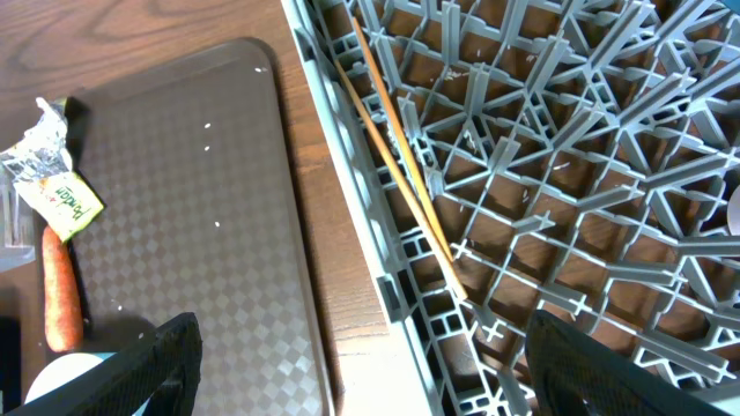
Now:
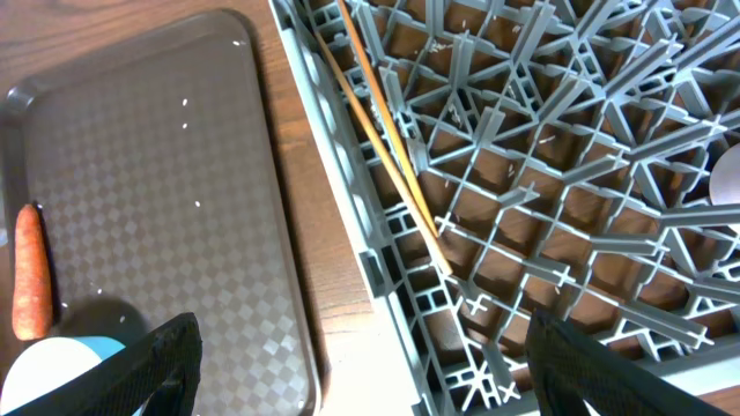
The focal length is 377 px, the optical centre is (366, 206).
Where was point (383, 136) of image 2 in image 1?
[399, 161]
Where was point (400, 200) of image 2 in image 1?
[416, 224]
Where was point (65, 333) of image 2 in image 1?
[85, 349]
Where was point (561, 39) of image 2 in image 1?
[574, 69]
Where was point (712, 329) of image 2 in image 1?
[733, 363]
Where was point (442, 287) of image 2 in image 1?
[456, 311]
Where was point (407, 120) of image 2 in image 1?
[423, 146]
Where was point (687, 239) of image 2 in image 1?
[705, 268]
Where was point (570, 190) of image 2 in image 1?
[585, 216]
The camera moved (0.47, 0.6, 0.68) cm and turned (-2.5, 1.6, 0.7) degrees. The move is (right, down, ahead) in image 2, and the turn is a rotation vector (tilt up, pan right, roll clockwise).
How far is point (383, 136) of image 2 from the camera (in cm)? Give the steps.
Match in image 1: (399, 161)
Lens distortion: small
Corrected for the turn = (399, 161) rotated by (2.5, -1.6, -0.7) degrees = (388, 144)
Shift in y = 144 - 136 = 8 px, too small to triangulate
Depth by eye ≈ 32.2 cm
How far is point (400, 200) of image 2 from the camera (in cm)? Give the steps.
Match in image 1: (416, 224)
Lens distortion: small
Corrected for the turn = (416, 224) rotated by (2.5, -1.6, -0.7) degrees = (405, 207)
Shift in y = 207 - 200 = 7 px, too small to triangulate
Depth by eye ≈ 32.1 cm
